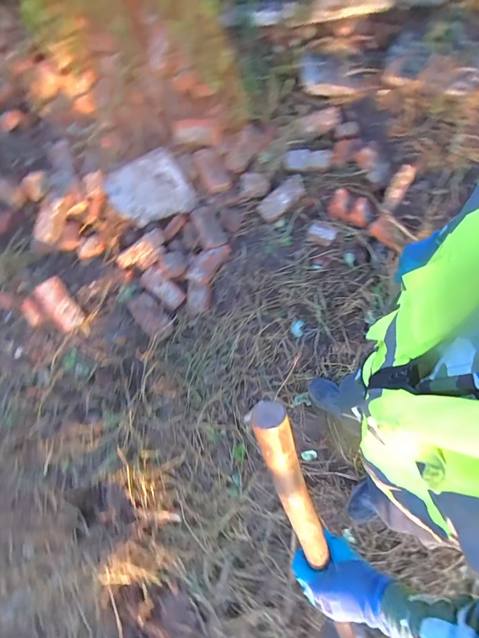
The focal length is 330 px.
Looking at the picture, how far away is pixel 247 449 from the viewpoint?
50.50 inches

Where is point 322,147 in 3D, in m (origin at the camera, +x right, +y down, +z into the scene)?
(0.445, -0.918, 1.760)

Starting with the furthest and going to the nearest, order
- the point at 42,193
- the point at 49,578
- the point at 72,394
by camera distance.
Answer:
the point at 42,193 > the point at 72,394 > the point at 49,578

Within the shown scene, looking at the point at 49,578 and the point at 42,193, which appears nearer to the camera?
the point at 49,578

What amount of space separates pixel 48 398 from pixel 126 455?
18.58 inches

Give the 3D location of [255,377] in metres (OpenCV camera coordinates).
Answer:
(0.068, 0.243, 1.394)

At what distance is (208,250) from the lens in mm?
1672

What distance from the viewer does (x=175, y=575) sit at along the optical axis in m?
1.201

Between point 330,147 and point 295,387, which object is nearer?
point 295,387

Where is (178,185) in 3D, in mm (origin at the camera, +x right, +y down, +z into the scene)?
(-311, -684, 1684)

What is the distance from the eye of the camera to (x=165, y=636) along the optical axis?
1154 mm

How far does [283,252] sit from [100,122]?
1.222 meters

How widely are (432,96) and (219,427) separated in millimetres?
1880

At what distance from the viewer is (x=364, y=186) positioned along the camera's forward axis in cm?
168.2

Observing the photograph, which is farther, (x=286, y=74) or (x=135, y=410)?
(x=286, y=74)

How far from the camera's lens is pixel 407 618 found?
375 millimetres

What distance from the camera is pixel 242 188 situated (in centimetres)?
173.9

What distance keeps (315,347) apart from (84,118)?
1.812m

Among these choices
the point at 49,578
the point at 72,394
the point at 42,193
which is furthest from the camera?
the point at 42,193

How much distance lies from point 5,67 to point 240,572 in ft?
8.968

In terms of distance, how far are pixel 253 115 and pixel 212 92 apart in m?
0.256

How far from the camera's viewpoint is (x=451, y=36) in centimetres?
165.3

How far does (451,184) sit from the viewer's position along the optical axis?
62.00 inches
